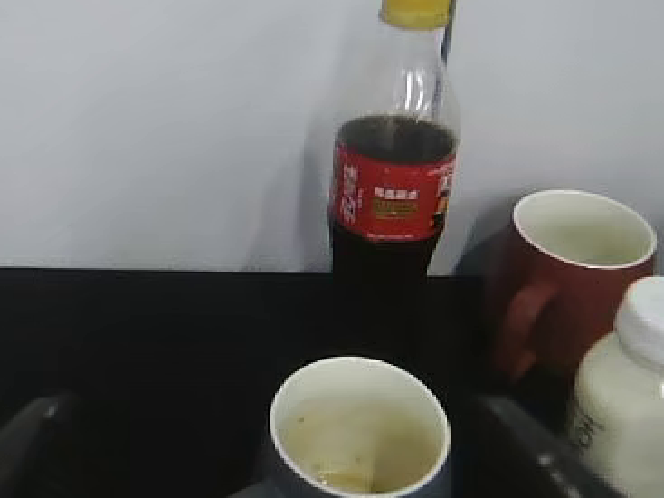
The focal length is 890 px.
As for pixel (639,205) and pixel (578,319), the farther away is pixel (639,205).
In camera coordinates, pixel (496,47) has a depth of 20 inches.
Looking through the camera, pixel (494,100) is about 21 inches away.
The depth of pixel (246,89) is 20 inches.
